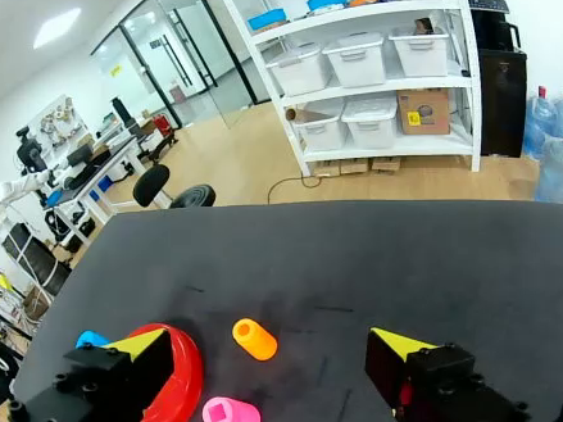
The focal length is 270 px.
Prompt: From the camera, how far is point (x=125, y=112)? Tell me briefly.
Response: Relative to the camera, point (x=125, y=112) sits at a depth of 3.4 metres.

Prompt: For this image, determine the depth of point (x=473, y=49). Tell me briefly.
Response: The estimated depth of point (x=473, y=49) from the camera is 0.8 metres.

Prompt: Distance of point (x=75, y=284) relative to point (x=201, y=235)? Tell me briefly.
Response: The distance separating point (x=201, y=235) and point (x=75, y=284) is roughly 0.5 metres.

Prompt: What's farther from the viewpoint: point (x=201, y=235) or point (x=75, y=239)? Tell me briefly.
Response: Of the two, point (x=201, y=235) and point (x=75, y=239), the farther is point (x=75, y=239).

Prompt: Based on this photo, what's the distance between point (x=473, y=49) and point (x=75, y=239)? Tell me briefly.
Response: From point (x=473, y=49) to point (x=75, y=239) it is 4.0 metres.

Prompt: closer one? point (x=135, y=112) / point (x=326, y=75)
Tell me briefly.
Response: Weighing point (x=135, y=112) against point (x=326, y=75) for camera distance, the nearer is point (x=326, y=75).

Prompt: So how far away from us is point (x=75, y=284) in this picture? Tell me briefly.
Response: Point (x=75, y=284) lies at roughly 0.6 metres from the camera.

Prompt: How far is point (x=326, y=75) from point (x=125, y=112)? Tell me briefly.
Response: Between point (x=326, y=75) and point (x=125, y=112), the distance is 3.4 metres.

